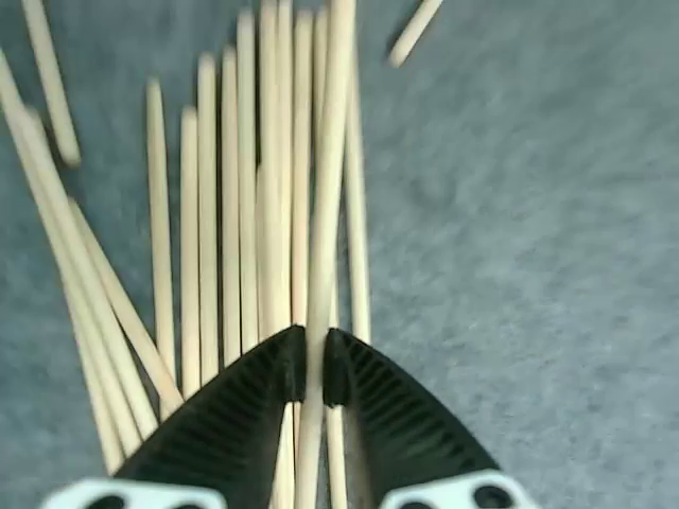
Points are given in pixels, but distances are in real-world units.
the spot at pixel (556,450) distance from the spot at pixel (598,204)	10 cm.
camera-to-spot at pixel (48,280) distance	16 cm.
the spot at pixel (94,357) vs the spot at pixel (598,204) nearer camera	The spot at pixel (94,357).
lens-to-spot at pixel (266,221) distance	17 cm.
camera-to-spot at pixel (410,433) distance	9 cm.
